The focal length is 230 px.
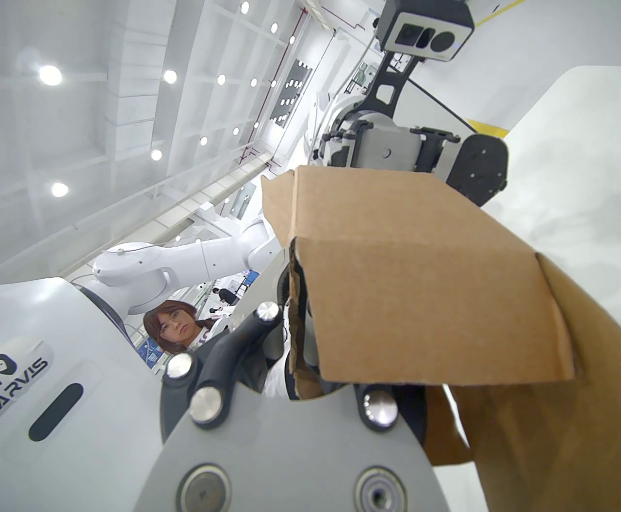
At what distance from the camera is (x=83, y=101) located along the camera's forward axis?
10.394 feet

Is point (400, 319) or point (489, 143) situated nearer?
point (400, 319)

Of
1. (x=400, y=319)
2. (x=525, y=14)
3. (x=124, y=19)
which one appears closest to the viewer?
(x=400, y=319)

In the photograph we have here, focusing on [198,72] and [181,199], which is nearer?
[198,72]

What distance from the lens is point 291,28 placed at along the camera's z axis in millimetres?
5722

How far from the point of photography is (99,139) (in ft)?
12.141

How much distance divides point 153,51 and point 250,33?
8.007ft

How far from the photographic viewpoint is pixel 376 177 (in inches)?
5.17

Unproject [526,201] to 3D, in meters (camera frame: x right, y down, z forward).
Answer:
(0.301, -0.053, 0.296)

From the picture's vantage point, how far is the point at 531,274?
0.072 meters

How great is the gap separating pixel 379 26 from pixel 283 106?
7.072 m

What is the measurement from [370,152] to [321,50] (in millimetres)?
7049

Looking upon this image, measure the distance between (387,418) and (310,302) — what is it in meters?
0.033

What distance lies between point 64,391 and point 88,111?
4838 millimetres

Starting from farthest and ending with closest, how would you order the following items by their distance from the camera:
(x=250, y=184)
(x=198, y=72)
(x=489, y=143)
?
(x=250, y=184) > (x=198, y=72) > (x=489, y=143)

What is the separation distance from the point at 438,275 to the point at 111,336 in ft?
1.438

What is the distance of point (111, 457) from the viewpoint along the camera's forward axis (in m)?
0.266

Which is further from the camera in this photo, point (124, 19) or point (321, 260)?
point (124, 19)

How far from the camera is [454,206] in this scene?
106 millimetres

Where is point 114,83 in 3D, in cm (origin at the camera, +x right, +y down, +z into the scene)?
(-301.2, -248.6, 339.7)

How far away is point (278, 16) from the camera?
5285mm

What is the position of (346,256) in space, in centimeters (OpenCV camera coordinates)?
(1.3, 0.5, 7.5)

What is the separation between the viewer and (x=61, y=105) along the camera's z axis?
2933 mm
